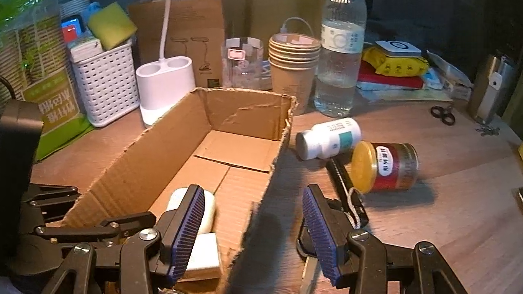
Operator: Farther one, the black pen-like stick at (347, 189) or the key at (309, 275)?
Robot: black pen-like stick
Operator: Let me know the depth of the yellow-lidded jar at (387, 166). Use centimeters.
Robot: 20.3
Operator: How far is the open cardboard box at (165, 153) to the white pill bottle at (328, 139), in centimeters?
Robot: 18.1
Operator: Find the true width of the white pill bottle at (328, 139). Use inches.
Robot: 1.6
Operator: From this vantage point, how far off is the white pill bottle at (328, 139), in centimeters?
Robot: 25.9
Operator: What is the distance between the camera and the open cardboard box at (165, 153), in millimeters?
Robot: 241
